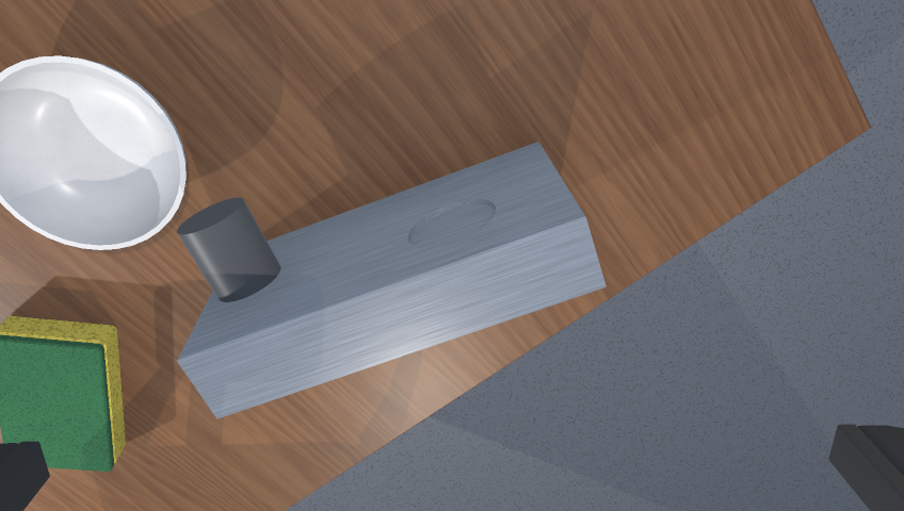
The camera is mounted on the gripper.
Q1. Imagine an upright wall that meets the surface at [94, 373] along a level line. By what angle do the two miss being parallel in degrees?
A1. 90 deg

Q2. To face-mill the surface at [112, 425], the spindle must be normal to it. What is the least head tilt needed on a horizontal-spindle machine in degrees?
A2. 2 deg

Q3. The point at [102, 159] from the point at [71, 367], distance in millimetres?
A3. 135 millimeters

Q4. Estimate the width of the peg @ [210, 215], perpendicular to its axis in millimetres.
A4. 37 millimeters

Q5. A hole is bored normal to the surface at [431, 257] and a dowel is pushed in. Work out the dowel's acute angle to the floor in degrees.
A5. 0 deg

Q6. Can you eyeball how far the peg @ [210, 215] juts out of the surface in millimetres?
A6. 43 millimeters

